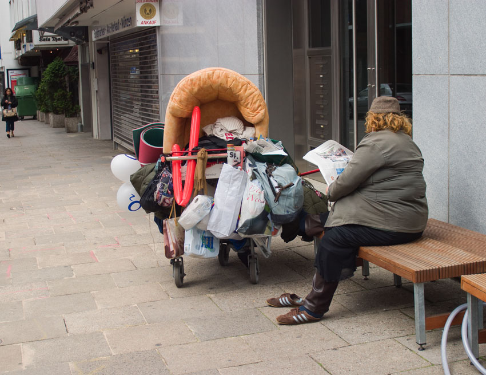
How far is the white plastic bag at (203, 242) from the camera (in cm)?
509.0
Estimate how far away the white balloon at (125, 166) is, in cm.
577.3
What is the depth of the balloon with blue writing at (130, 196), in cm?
578.1
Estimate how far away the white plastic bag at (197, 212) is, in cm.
490.2
